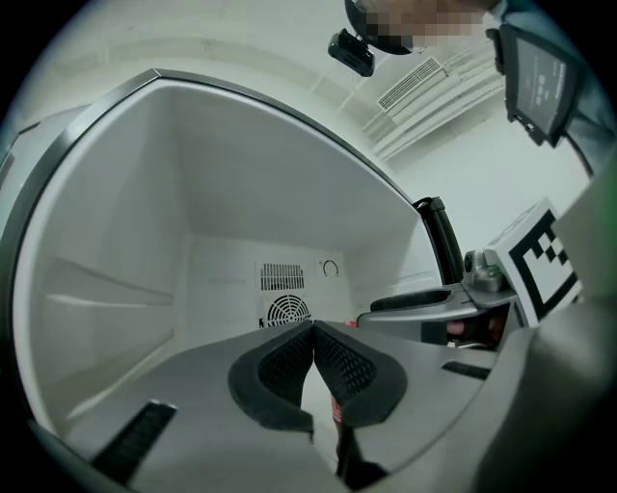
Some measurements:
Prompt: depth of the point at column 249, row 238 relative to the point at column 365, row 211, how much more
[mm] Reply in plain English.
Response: Around 30 mm, I think.

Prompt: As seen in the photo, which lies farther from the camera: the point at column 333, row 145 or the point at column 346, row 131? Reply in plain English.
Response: The farther one is the point at column 346, row 131.

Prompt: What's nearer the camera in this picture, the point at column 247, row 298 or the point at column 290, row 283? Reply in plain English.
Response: The point at column 247, row 298 sits closer.

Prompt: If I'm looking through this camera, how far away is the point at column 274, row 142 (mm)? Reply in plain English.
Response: Looks like 95 mm.

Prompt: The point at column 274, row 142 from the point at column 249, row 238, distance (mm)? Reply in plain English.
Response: Around 164 mm.

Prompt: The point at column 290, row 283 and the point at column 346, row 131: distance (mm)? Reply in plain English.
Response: They're about 2021 mm apart.

